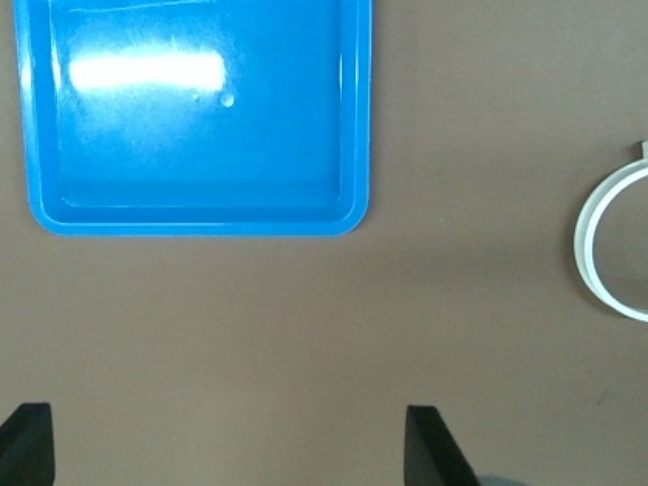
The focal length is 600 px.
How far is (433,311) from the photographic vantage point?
640 mm

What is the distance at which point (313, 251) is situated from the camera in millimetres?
618

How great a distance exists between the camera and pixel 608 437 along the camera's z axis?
2.240ft

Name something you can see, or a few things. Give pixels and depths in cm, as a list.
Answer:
- table (232, 469): 67.1 cm

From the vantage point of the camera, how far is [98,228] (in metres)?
0.575

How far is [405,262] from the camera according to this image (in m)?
0.626

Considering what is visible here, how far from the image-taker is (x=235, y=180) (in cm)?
59.7

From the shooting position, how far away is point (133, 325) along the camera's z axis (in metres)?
0.627

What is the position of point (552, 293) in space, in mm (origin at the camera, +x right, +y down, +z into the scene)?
(233, 51, 641)

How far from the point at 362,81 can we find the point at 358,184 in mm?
97

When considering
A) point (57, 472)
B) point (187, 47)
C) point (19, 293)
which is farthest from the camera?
point (57, 472)

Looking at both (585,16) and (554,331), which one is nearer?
(585,16)

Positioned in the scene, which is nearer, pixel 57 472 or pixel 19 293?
pixel 19 293

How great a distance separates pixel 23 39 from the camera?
0.530 m

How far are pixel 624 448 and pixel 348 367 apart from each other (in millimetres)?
311

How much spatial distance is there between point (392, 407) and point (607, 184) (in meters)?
0.313

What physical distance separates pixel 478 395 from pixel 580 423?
115 millimetres

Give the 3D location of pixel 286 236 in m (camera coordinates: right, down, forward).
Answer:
(-0.039, -0.007, 0.612)
